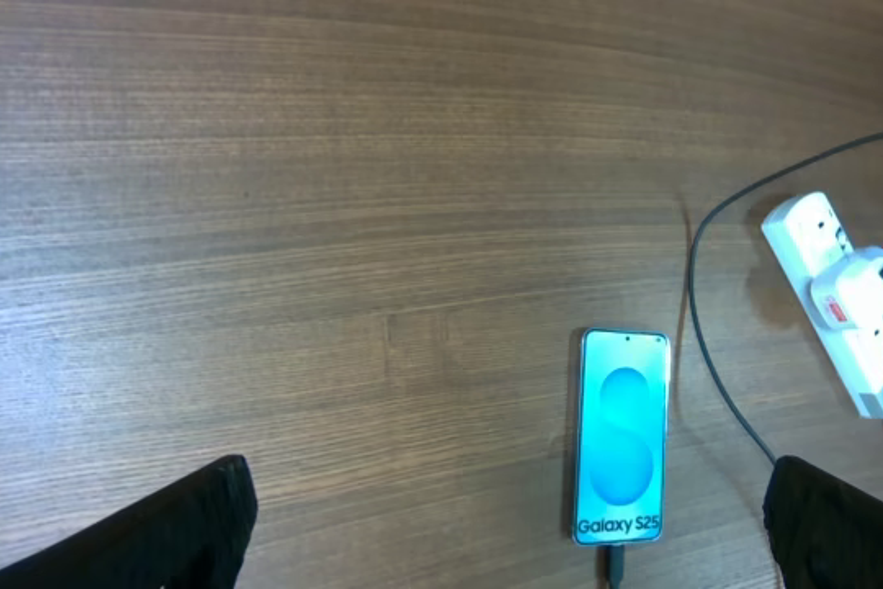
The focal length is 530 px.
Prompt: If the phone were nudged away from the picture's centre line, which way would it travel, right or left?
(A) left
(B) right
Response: B

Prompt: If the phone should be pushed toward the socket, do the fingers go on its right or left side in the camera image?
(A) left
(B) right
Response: A

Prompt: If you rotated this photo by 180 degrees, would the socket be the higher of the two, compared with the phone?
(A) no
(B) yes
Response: A

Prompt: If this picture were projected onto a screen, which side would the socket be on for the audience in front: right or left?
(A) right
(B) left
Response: A

